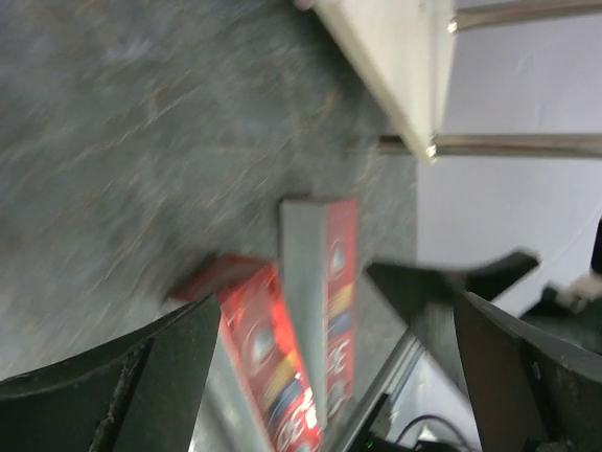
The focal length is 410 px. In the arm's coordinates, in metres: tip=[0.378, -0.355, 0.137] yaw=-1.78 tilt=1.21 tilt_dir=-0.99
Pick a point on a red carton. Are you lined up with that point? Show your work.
Red carton: at (256, 334)
Going straight down, the gripper lands at: (121, 272)
Gap right in the picture ~ 0.062 m
Gap up in the picture ~ -0.047 m
Picture right, in the arm's axes = (cos(yaw), sin(yaw)) = (cos(-1.78), sin(-1.78)) = (-0.208, -0.978)
Picture up, in the arm's axes = (-sin(yaw), cos(yaw)) = (0.978, -0.208)
Move = gap right * picture right + gap up * picture up = 0.062 * (-0.208, -0.978) + (-0.047) * (0.978, -0.208) = (-0.059, -0.051) m
Goal = tip + move = (0.378, -0.355) + (-0.059, -0.051) = (0.319, -0.406) m
Length of the move = sqrt((-0.059)**2 + (-0.051)**2) = 0.078 m
Lined up (within 0.02 m)? 0.078 >= 0.02, so no
